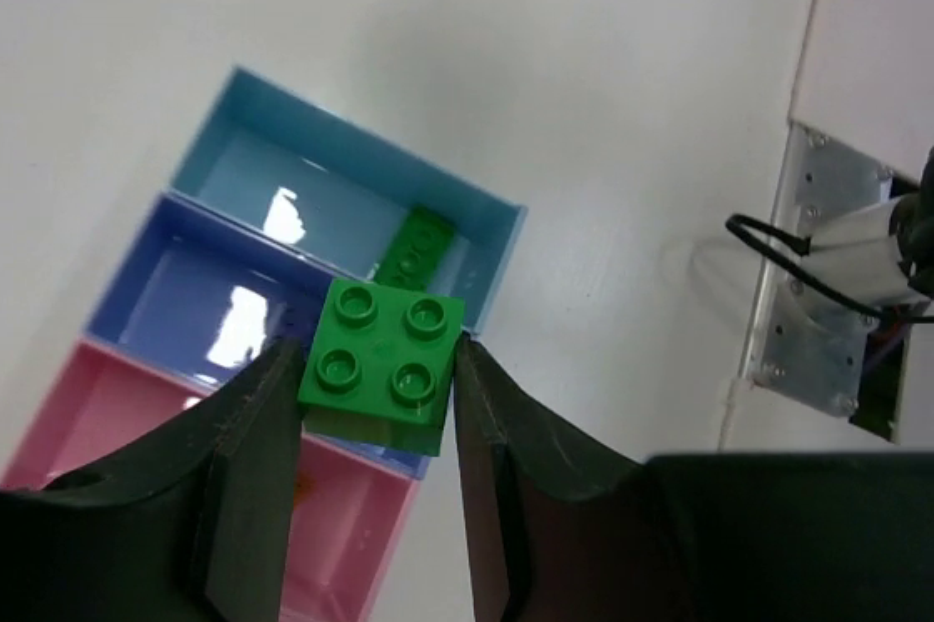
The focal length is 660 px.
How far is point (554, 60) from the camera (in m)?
0.450
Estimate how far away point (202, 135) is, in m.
0.317
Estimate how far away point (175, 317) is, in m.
0.355
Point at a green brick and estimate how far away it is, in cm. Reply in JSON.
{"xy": [376, 382], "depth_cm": 13.6}
